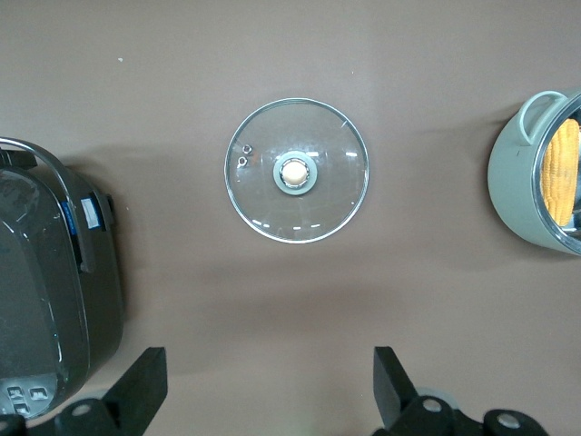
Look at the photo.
From the end effector fingertips to the lid @ (297, 167) it is 15.9 in.
